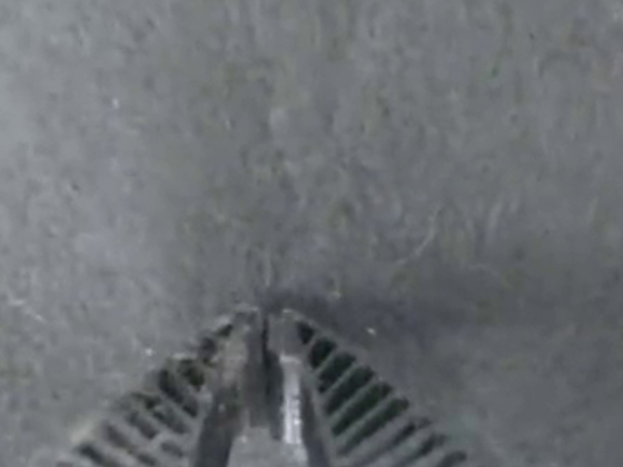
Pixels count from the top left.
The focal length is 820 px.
If you measured straight from the point at (x=320, y=95) to the point at (x=275, y=8) with a ruler, what would you get? In cm, please. Answer in a sentence. I get 1.3 centimeters.
How far do you reckon the point at (x=91, y=129) is from the point at (x=258, y=137)? In cm, please. Tell me briefly. Around 2.4 centimeters, point to point.
Which would the camera see as farther away: the point at (x=415, y=464) or the point at (x=91, y=129)? Tell me briefly. The point at (x=91, y=129), by depth.
